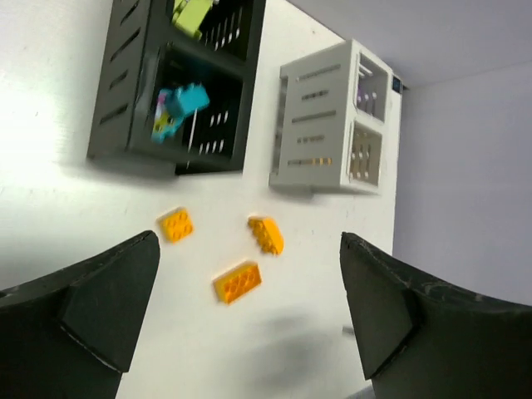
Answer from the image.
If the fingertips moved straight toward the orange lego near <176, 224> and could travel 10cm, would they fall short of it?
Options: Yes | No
Yes
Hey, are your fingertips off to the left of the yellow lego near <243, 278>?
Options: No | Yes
No
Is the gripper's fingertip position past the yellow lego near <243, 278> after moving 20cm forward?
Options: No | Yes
Yes
